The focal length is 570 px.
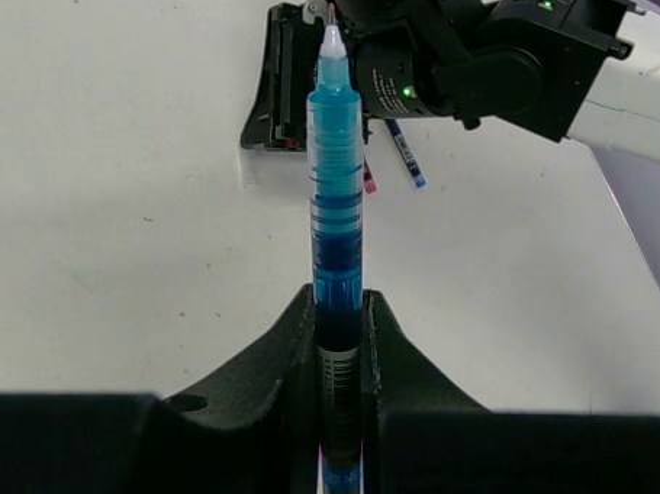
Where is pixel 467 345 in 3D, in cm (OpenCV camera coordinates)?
(13.0, 9.3, 53.0)

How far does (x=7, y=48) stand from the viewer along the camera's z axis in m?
0.422

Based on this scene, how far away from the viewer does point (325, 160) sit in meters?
0.096

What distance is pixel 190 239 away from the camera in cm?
43.7

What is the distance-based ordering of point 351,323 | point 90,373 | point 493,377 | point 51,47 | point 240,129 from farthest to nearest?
point 493,377, point 240,129, point 51,47, point 90,373, point 351,323

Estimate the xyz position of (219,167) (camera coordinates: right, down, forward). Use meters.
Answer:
(-0.090, -0.066, 0.472)

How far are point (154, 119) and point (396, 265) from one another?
9.55 inches

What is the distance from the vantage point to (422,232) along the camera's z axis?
554mm

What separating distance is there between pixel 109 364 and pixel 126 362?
11 mm

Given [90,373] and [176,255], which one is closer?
[90,373]

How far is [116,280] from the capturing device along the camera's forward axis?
1.319 feet

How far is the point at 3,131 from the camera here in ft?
1.317

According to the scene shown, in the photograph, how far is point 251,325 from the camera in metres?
0.437

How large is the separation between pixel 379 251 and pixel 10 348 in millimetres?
294

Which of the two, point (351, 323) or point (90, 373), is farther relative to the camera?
point (90, 373)

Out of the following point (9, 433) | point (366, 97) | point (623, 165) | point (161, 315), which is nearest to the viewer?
point (9, 433)

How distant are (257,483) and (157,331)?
0.372 m

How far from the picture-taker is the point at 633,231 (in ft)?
2.595

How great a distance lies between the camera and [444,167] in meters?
0.602

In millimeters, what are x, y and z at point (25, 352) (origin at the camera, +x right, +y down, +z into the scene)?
(-186, 65, 361)

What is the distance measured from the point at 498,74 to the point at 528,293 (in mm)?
371

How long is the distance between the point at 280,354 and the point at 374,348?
0.055 ft

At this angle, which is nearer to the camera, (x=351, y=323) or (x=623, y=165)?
(x=351, y=323)
